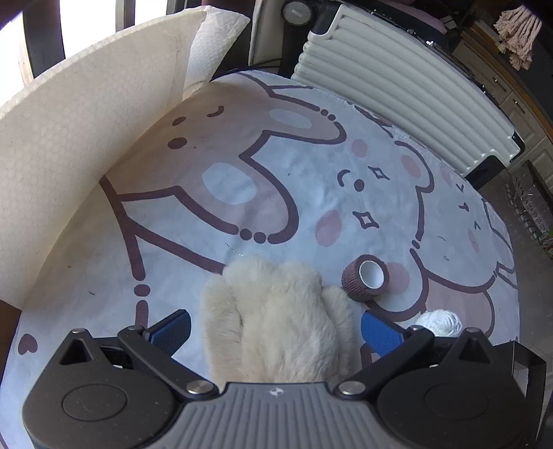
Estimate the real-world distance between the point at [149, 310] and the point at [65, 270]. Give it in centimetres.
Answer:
About 10.4 cm
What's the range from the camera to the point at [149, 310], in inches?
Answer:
About 7.8 in
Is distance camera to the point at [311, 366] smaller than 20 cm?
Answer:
Yes
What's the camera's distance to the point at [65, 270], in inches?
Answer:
About 7.5 in
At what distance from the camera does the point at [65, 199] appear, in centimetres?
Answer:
About 19.6 cm
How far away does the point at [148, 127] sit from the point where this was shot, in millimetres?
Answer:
About 293 mm
